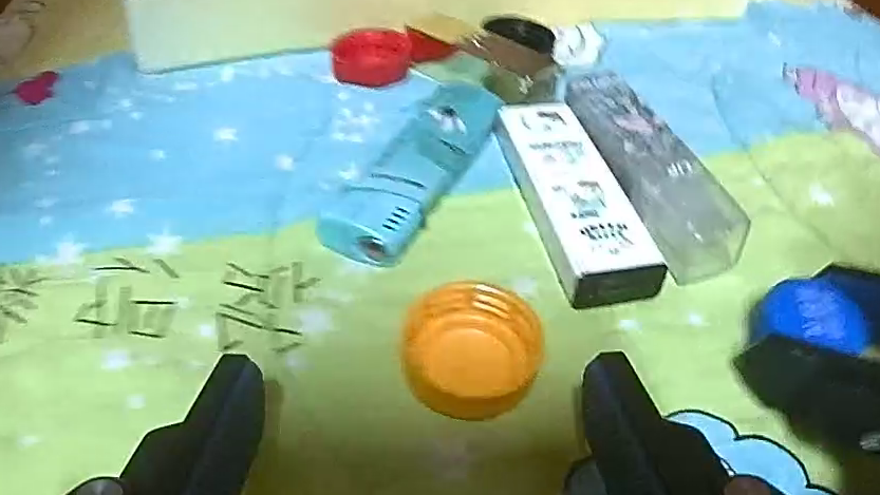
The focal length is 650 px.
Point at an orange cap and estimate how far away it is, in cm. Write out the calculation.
Position in the image: (470, 348)
Opposite edges: (400, 345), (544, 357)
Apparent span = √((544 - 400)² + (357 - 345)²) = 144 px
Actual span ≈ 3.0 cm
Distance = focal length × actual span / apparent span = 650 × 3.0 / 144 = 13.5 cm
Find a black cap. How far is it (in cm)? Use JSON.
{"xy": [519, 34], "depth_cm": 24.8}
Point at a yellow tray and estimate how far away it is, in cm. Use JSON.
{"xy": [432, 0], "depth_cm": 25.3}
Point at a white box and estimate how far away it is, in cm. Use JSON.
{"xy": [579, 206], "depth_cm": 16.8}
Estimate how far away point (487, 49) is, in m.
0.227
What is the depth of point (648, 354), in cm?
14.3
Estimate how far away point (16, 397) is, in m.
0.120
